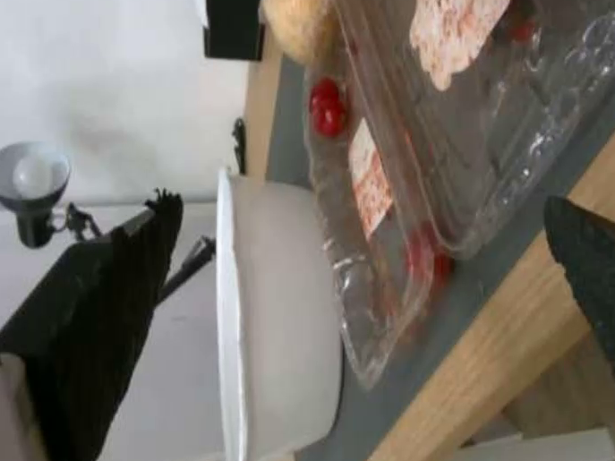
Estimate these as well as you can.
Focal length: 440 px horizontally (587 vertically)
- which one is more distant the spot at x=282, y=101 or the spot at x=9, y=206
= spot at x=9, y=206
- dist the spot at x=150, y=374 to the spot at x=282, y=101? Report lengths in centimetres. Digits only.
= 75.8
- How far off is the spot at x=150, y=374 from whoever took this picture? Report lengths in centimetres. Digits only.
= 111.8
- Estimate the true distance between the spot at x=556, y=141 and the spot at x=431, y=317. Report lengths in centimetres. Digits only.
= 12.6
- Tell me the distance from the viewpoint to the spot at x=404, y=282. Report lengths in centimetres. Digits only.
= 24.9
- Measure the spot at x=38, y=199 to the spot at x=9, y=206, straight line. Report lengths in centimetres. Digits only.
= 4.1
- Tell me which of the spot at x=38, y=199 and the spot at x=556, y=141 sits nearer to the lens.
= spot at x=556, y=141
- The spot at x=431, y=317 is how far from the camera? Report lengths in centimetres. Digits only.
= 25.7
